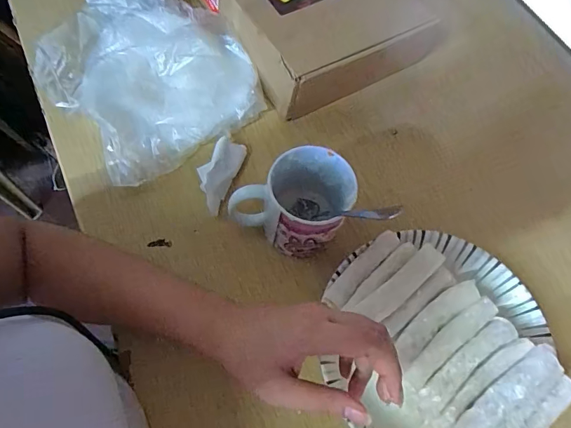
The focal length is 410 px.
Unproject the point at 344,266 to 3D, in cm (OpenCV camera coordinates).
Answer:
(5.6, 5.1, 39.9)

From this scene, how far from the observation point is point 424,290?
1.251 ft

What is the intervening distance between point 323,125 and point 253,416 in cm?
33.1

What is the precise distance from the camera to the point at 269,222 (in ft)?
1.427

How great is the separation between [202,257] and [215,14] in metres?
0.316

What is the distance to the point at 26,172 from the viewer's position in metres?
1.466

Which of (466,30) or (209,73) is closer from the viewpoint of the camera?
(209,73)

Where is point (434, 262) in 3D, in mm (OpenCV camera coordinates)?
(138, 45, 391)

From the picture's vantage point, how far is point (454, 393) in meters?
0.348

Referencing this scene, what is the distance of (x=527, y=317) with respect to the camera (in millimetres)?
406

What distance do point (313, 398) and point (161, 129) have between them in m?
0.330

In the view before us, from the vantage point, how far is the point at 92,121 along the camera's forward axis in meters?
0.464

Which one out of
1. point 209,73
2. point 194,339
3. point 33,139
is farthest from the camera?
point 33,139

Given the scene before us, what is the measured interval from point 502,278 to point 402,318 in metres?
0.126

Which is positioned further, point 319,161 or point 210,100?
point 210,100

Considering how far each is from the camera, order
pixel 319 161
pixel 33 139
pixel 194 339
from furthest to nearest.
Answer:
1. pixel 33 139
2. pixel 319 161
3. pixel 194 339

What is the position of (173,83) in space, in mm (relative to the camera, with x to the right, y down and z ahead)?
(-138, -161, 493)

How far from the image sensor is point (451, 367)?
359mm

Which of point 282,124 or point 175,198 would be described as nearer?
point 175,198

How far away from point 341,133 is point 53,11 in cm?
56.3

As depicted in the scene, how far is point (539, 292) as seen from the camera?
0.457 meters

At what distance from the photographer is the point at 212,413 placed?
0.371 metres

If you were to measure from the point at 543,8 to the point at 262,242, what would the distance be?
1.212 meters
